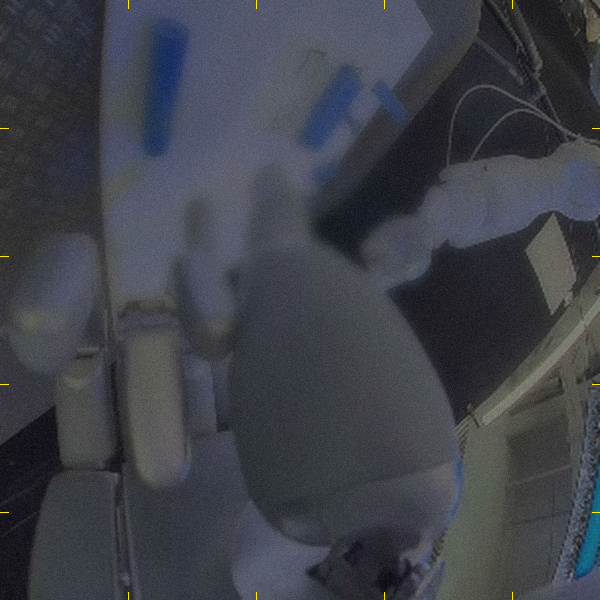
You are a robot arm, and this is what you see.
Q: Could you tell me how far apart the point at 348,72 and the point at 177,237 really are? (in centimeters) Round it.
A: 17 cm
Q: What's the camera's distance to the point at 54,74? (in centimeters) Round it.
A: 5 cm
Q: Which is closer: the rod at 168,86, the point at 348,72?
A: the rod at 168,86
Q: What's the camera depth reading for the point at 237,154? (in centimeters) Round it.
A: 18 cm
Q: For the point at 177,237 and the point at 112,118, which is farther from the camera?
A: the point at 177,237
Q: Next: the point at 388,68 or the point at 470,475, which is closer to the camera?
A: the point at 388,68
